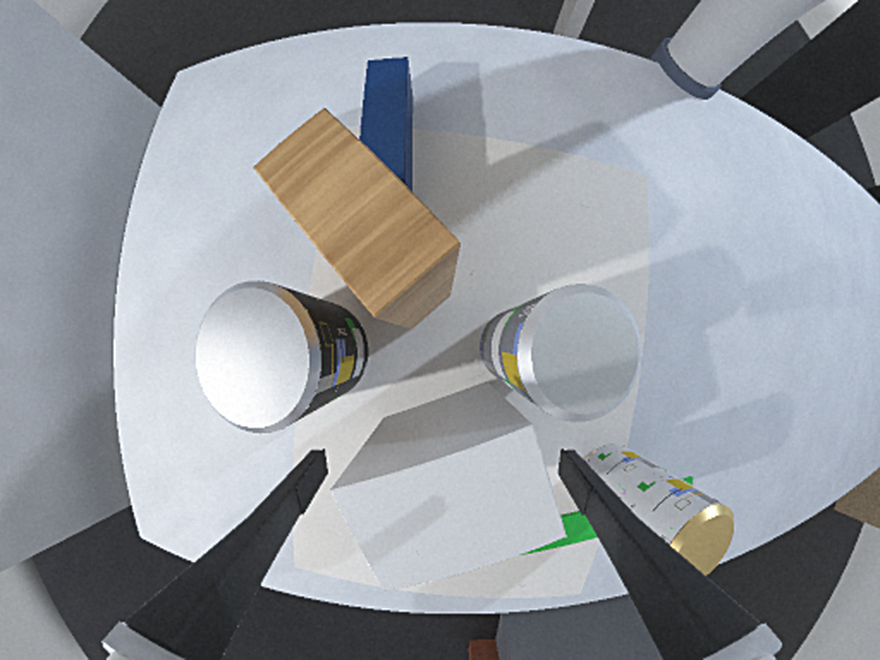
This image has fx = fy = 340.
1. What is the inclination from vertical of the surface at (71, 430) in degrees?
0
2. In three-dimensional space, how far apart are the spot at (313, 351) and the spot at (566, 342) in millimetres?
104
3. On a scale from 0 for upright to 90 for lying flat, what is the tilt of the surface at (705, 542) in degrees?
90
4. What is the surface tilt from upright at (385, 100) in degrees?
90
